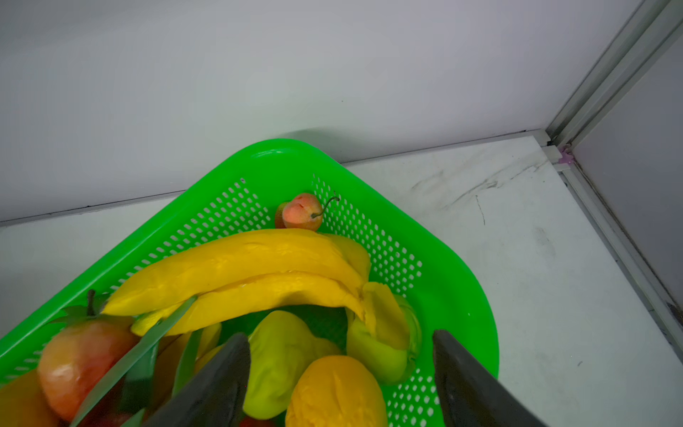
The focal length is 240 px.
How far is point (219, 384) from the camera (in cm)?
7.3
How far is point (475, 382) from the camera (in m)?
0.066
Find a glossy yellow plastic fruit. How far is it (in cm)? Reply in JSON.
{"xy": [338, 397], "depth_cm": 14.5}
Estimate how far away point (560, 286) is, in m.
0.236
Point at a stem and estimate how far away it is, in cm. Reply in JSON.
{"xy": [91, 292], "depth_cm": 18.6}
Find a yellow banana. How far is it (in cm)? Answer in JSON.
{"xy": [257, 252], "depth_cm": 20.8}
